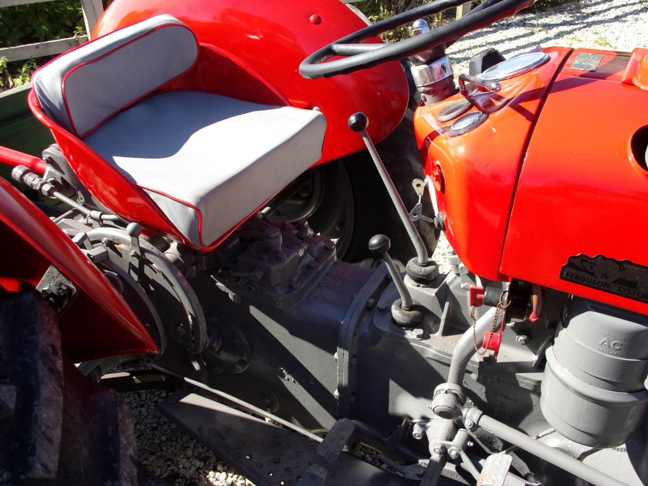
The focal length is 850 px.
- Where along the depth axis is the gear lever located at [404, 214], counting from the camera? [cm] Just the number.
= 151.4
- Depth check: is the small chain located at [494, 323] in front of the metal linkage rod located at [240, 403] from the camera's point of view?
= yep
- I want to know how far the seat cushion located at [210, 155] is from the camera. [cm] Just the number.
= 166.3
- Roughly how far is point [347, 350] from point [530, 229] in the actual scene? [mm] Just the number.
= 495
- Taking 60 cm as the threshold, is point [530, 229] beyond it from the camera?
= yep
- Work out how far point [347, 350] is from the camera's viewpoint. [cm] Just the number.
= 167.1
